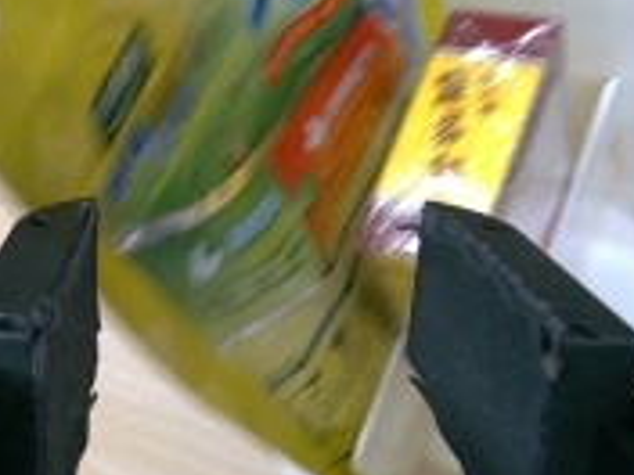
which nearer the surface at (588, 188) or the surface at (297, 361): The surface at (297, 361).
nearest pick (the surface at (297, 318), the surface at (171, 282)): The surface at (171, 282).
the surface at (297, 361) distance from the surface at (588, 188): 12 centimeters.
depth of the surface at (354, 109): 17 centimeters.
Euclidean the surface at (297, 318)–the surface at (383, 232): 3 centimeters.
